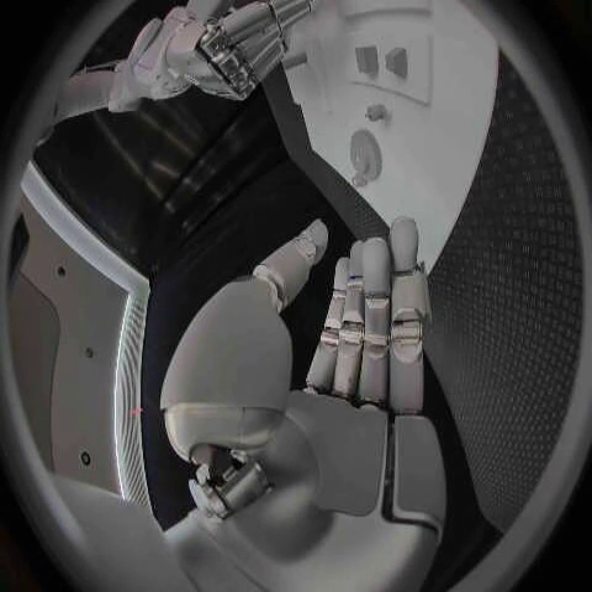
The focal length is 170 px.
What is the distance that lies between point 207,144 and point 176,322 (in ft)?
3.584

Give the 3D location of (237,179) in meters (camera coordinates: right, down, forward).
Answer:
(-0.534, -0.805, 1.257)

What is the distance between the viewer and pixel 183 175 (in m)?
1.020

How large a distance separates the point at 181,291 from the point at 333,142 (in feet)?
4.407

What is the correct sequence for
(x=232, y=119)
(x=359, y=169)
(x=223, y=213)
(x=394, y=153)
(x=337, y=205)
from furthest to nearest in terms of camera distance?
(x=223, y=213) → (x=232, y=119) → (x=337, y=205) → (x=359, y=169) → (x=394, y=153)

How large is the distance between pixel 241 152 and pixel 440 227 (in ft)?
4.698

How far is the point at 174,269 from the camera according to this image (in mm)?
1301

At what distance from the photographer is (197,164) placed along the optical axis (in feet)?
3.338

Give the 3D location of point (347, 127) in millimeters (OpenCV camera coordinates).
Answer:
(72, -202, 197)

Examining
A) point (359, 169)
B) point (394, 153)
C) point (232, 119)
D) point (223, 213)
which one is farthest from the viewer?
point (223, 213)

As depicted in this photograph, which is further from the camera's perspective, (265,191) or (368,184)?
(265,191)

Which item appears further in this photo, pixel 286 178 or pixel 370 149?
pixel 286 178

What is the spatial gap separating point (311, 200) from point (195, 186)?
100.3cm

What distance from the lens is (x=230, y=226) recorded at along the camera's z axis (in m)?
1.171

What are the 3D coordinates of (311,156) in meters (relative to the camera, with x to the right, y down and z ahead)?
(0.034, -0.306, 0.397)

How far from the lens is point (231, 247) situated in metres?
1.073

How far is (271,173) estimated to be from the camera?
125.2 centimetres

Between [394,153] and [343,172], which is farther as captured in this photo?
[343,172]

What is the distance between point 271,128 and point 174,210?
1019 mm

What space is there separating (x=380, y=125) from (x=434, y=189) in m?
0.085

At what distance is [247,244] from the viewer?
1.021m

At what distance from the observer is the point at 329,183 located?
0.382 m

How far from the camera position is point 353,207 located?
32.5 cm
